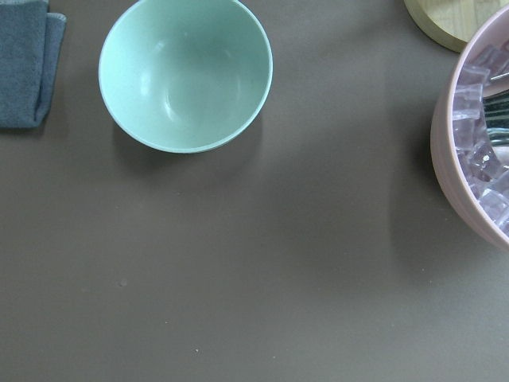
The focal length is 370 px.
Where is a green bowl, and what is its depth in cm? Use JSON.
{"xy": [186, 65], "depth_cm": 33.1}
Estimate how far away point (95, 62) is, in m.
0.344
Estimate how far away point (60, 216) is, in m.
0.327
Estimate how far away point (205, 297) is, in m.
0.316
